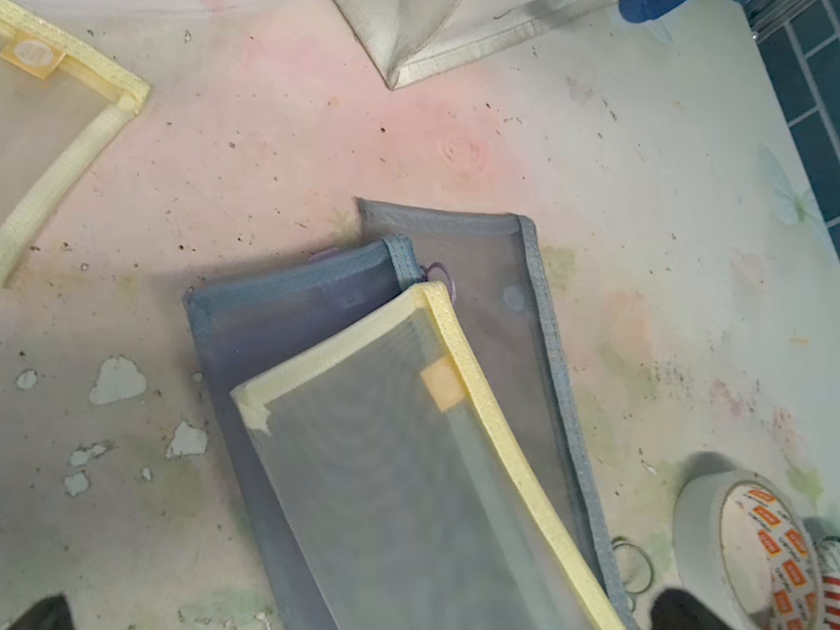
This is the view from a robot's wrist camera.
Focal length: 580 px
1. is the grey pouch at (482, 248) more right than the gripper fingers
yes
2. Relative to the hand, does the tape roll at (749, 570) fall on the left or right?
right
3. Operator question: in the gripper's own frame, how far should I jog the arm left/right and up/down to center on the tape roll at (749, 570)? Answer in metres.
right: 0.236 m and down: 0.227 m
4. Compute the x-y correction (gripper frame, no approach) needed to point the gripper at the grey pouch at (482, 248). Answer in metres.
right: 0.070 m and down: 0.058 m
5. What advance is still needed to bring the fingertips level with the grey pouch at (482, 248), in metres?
0.250 m
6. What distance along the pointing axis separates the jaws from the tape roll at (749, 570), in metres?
0.178 m
